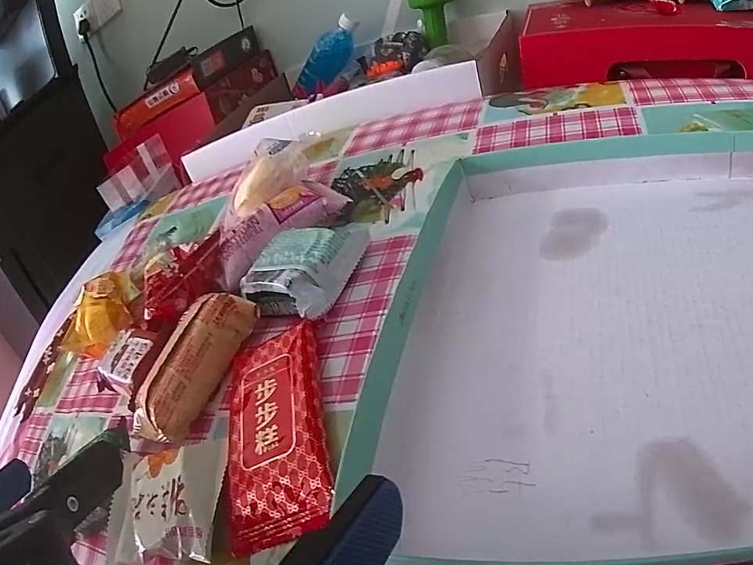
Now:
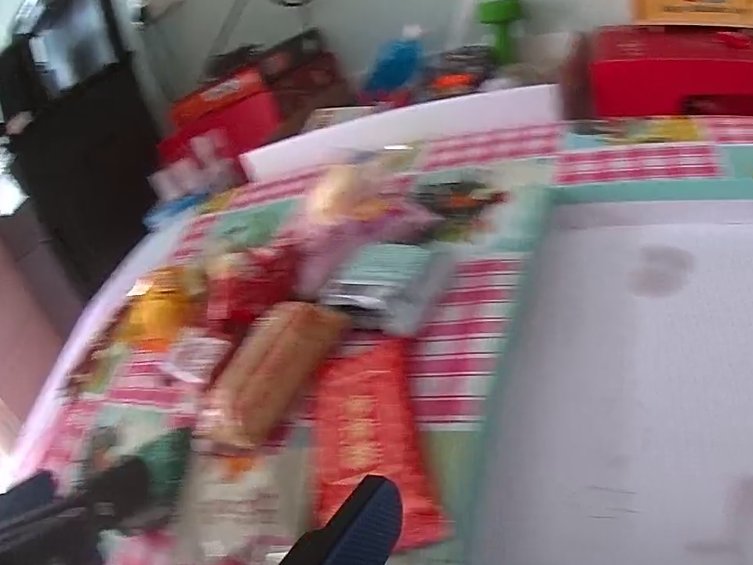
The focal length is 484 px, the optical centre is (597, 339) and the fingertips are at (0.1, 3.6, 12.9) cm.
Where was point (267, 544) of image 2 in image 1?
[188, 536]
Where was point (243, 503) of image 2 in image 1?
[164, 496]
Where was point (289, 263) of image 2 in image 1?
[213, 257]
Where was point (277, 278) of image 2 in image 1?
[196, 272]
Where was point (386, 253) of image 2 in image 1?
[297, 238]
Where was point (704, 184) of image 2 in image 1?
[622, 142]
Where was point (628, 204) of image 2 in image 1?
[541, 168]
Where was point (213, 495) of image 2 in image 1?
[141, 491]
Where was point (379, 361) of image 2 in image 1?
[286, 345]
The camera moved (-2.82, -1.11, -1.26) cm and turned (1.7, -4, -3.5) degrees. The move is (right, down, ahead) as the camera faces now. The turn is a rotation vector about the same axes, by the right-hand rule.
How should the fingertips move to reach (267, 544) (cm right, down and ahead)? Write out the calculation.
Same point in image 1: (188, 536)
Lens distortion: too large to triangulate
Depth by eye ≈ 15.6 cm
Right of the camera ≈ -14.0 cm
Down from the camera ≈ 8.7 cm
From the fingertips = (right, down, depth) - fingertips = (-14.0, 8.7, 15.6) - (0.1, 3.6, 12.9) = (-14.1, 5.1, 2.7) cm
Would the fingertips close on that exact spot? no
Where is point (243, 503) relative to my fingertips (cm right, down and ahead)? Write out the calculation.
Same point in image 1: (164, 496)
Lens distortion: too large to triangulate
Depth by eye ≈ 16.5 cm
Right of the camera ≈ -15.9 cm
Down from the camera ≈ 7.4 cm
From the fingertips = (right, down, depth) - fingertips = (-15.9, 7.4, 16.5) - (0.1, 3.6, 12.9) = (-16.0, 3.8, 3.6) cm
Would the fingertips close on that exact spot? no
